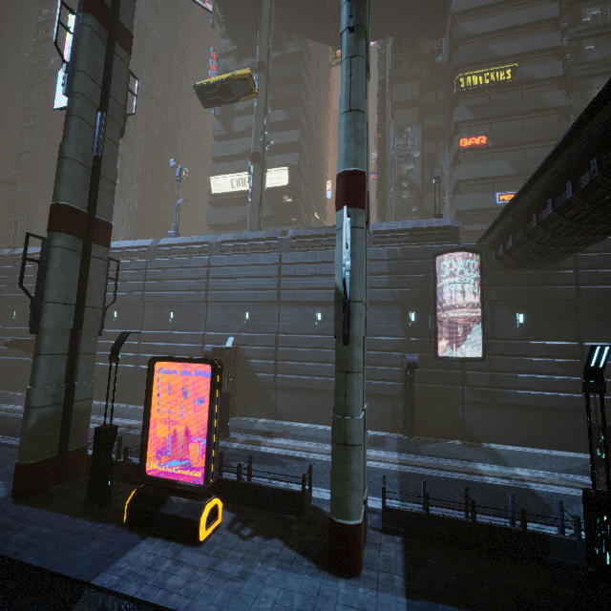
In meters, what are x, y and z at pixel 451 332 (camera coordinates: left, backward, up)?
(-9.04, -18.97, -1.69)

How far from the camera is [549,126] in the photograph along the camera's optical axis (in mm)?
27438

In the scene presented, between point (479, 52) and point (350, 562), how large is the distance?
136 ft

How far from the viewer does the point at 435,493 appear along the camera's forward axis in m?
11.5

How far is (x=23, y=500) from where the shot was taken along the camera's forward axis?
10.1 m

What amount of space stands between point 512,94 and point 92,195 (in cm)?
3628

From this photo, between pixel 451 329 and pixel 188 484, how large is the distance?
16488mm

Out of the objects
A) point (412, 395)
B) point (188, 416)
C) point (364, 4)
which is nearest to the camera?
point (364, 4)

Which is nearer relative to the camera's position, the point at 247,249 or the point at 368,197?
the point at 368,197

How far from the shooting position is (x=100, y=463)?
32.1ft

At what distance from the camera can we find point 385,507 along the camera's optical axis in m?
9.02

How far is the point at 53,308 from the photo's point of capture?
10.8 m

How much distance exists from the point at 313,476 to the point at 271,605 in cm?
628

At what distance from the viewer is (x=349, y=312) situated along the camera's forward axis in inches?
309

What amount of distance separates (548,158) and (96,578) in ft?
58.4

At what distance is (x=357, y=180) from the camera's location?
8.30 m

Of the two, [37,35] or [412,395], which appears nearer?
[412,395]

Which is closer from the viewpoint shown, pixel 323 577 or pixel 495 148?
pixel 323 577

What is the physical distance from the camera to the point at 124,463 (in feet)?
38.1

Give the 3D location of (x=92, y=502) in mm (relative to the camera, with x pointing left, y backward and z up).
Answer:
(6733, -9641, -6221)

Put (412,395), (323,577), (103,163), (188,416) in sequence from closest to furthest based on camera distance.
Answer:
1. (323,577)
2. (103,163)
3. (412,395)
4. (188,416)

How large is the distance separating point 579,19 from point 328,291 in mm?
39011

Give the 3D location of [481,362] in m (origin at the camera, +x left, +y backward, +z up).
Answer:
(-10.46, -18.14, -3.37)
